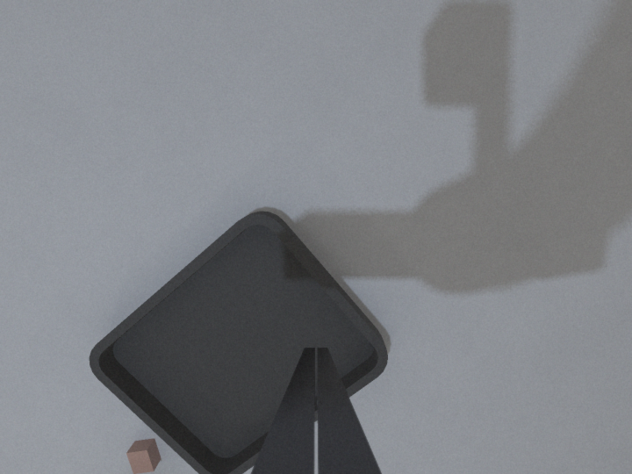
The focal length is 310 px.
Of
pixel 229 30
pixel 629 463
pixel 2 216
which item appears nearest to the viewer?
pixel 229 30

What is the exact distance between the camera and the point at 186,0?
0.21 meters

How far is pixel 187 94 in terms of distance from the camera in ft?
0.72

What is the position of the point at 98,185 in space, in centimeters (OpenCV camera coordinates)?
(-16.6, -3.9, 23.4)

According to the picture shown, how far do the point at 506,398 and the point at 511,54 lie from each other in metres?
0.27

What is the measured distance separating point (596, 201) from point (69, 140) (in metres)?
0.40

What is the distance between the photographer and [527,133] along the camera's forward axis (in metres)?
0.22

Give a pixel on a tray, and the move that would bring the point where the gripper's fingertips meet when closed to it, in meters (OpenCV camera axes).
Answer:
(234, 344), offset (-0.068, 0.033, 0.107)

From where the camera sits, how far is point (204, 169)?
0.23 m

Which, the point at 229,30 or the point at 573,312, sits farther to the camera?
the point at 573,312

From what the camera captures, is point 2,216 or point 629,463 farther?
point 629,463

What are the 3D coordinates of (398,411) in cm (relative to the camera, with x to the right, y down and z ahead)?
(7.2, 15.2, 26.6)

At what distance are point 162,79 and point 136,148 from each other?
5.4cm

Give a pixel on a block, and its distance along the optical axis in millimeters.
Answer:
(143, 456), 265 millimeters

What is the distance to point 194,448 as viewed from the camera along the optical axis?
0.860ft

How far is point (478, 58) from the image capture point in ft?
0.70

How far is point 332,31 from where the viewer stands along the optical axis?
0.21 metres

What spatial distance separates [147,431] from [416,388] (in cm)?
24.3

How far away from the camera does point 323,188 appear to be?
9.10 inches
